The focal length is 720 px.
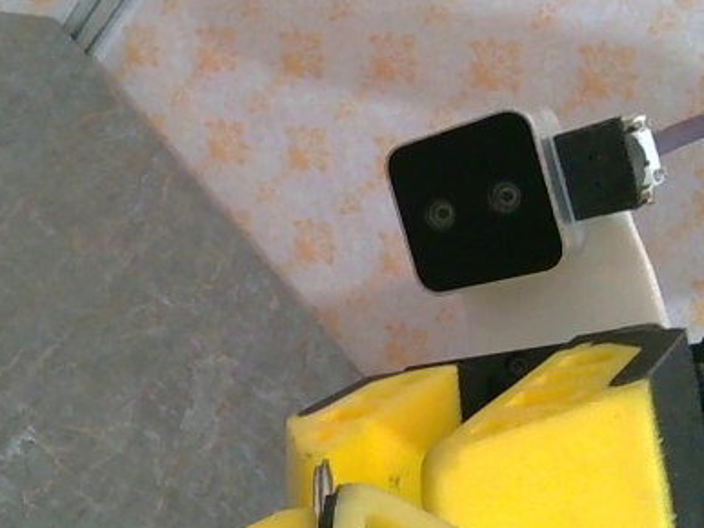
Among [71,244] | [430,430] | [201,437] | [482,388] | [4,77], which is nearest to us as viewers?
[430,430]

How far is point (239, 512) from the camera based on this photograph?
472mm

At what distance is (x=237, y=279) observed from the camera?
65.3cm

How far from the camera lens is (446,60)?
2.157ft

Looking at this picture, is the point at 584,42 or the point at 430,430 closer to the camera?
the point at 430,430

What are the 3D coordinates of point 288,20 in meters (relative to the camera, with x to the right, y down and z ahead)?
(-0.063, -0.239, 0.699)

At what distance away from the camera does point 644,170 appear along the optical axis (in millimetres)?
177

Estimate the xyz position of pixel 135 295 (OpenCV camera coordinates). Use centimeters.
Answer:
(-16.5, 2.4, 53.9)

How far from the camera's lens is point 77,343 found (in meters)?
0.466

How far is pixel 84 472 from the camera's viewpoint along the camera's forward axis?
0.405 m

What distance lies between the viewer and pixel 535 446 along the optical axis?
3.95 inches

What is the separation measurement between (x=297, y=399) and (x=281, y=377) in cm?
2.3

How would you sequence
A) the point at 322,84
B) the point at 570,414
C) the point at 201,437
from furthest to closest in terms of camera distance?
the point at 322,84 > the point at 201,437 > the point at 570,414

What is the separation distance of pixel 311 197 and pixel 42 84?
27.6 cm

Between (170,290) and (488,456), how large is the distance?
1.649 feet

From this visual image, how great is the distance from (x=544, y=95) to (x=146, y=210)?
36.5 centimetres

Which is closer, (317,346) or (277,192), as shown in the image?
(317,346)

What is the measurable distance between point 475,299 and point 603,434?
0.330 ft

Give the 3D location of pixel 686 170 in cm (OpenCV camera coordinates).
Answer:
(28.1, -7.9, 61.3)

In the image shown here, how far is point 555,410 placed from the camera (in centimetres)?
10.4

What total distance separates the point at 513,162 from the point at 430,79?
508 millimetres

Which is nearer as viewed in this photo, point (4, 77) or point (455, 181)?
point (455, 181)

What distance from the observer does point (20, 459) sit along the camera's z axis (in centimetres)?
38.2
